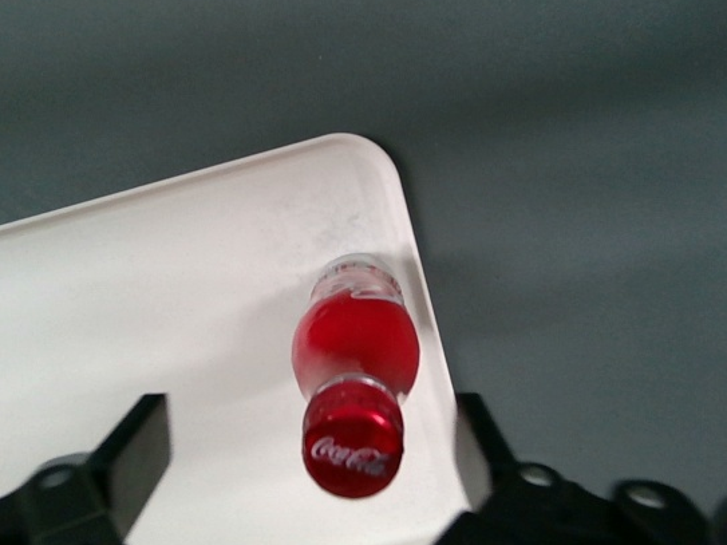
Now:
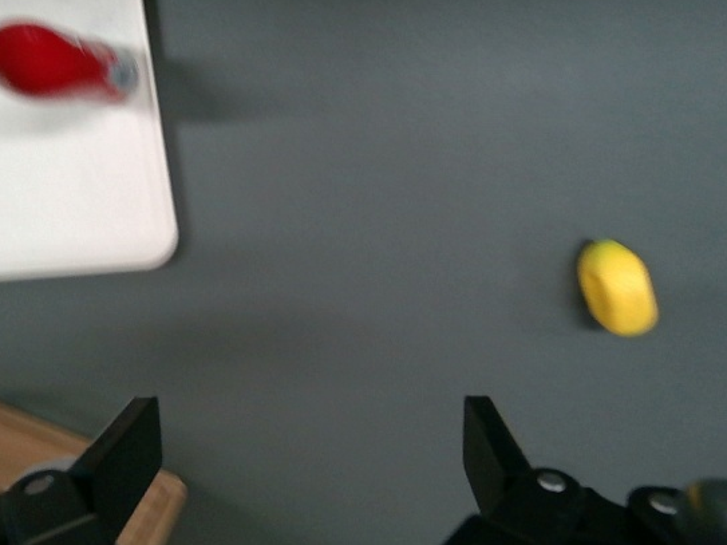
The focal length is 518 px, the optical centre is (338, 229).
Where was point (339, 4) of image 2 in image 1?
[660, 148]
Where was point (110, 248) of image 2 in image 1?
[385, 528]
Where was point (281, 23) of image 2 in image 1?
[586, 186]
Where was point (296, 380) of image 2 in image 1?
out of view
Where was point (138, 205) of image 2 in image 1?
[419, 464]
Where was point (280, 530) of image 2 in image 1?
out of view
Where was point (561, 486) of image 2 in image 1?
on the gripper
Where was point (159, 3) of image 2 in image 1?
[418, 190]
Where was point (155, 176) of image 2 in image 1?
[439, 420]
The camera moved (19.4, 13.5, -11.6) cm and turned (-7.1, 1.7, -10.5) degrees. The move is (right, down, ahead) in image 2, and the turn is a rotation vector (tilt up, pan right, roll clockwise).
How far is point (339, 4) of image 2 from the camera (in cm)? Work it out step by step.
Same point in image 1: (660, 148)
Lens distortion: small
Corrected for the turn = (660, 148) rotated by (7.1, -1.7, 10.5) degrees = (660, 143)
Shift in x = 660 - 339 = 321 px
Pixels from centre = 660 - 338 = 322 px
Depth = (focal length * move right - pixels from centre * move ahead) / shift = (518 * 19.4 - 322 * (-11.6)) / 321 = (10049.2 - (-3735.2)) / 321 = 13784.4 / 321 = 42.9 cm
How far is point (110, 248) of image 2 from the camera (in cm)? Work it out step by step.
Same point in image 1: (385, 528)
Lens distortion: small
Corrected for the turn = (385, 528) rotated by (7.1, -1.7, 10.5) degrees = (321, 450)
Shift in x = 321 - 110 = 211 px
Pixels from centre = 321 - 338 = -17 px
Depth = (focal length * move right - pixels from centre * move ahead) / shift = (518 * 19.4 - (-17) * (-11.6)) / 211 = (10049.2 - 197.2) / 211 = 9852 / 211 = 46.7 cm
